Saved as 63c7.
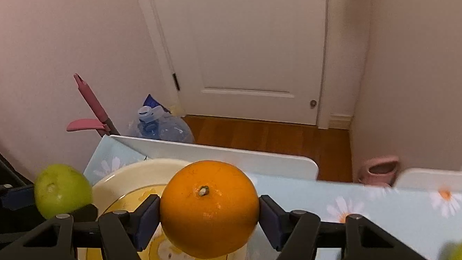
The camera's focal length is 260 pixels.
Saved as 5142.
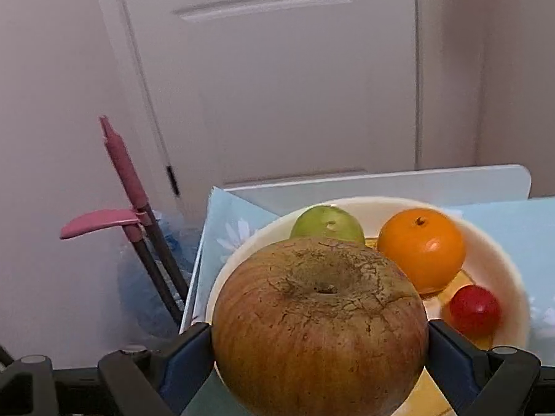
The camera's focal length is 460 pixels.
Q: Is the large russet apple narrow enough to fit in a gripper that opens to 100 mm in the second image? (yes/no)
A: yes
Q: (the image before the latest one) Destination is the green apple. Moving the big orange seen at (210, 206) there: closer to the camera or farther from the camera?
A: farther
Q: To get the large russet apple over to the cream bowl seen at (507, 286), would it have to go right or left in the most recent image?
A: right
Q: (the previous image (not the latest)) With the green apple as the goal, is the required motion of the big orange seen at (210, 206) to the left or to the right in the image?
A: left
